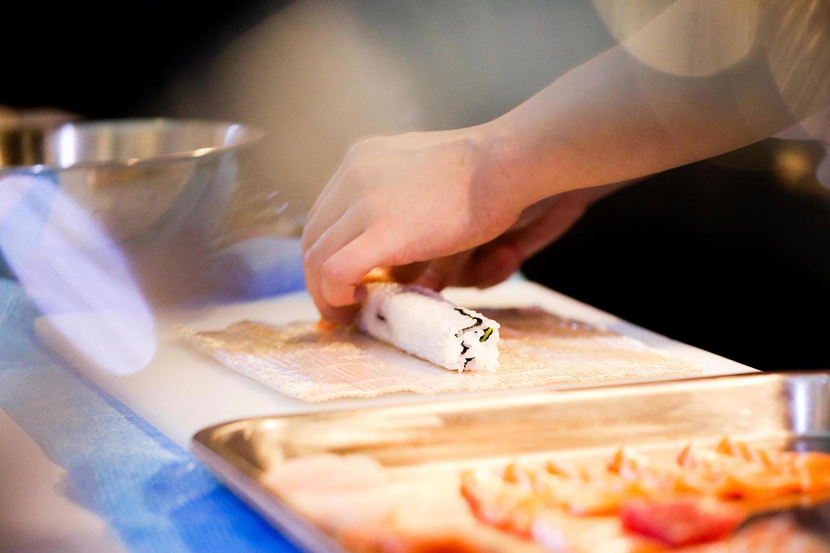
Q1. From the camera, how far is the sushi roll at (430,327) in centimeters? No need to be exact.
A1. 91

